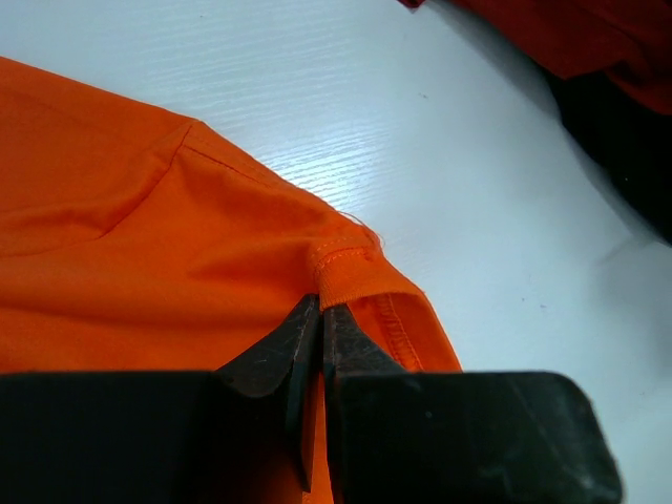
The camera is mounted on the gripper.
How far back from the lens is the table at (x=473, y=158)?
265 mm
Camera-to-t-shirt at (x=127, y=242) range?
183 mm
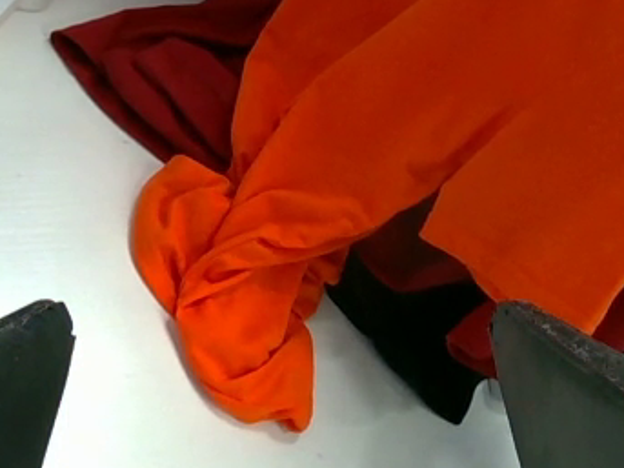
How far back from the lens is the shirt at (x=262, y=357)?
465 mm
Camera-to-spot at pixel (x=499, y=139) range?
439 mm
